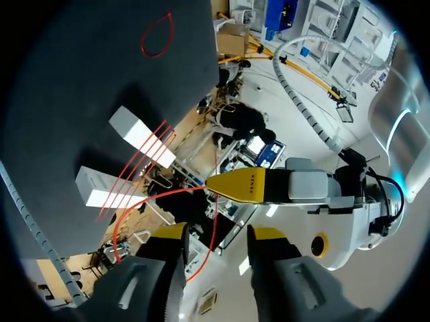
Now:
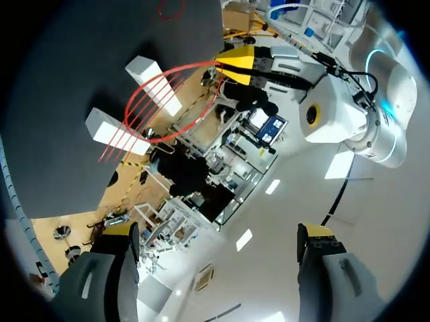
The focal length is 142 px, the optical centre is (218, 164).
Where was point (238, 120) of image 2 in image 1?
[235, 148]
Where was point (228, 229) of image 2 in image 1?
[230, 253]
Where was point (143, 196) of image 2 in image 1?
[142, 223]
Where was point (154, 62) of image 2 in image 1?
[139, 120]
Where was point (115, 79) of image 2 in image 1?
[100, 135]
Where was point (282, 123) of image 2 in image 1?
[280, 147]
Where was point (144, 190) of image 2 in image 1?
[143, 218]
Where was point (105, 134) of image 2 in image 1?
[98, 200]
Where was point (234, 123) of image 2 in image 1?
[232, 152]
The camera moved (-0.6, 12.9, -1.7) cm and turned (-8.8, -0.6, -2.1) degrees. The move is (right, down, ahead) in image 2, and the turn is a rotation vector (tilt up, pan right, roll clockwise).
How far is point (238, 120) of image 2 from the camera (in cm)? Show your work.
Match in image 1: (235, 148)
Lens distortion: small
Without the rotation = (235, 148) rotated by (8.8, 0.6, 2.1) degrees = (238, 126)
Disparity in y = 126 - 120 = 6 px, too small to triangulate
Depth ≈ 211.6 cm
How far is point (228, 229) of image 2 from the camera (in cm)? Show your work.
Match in image 1: (230, 253)
Lens distortion: too large to triangulate
Depth ≈ 538.0 cm
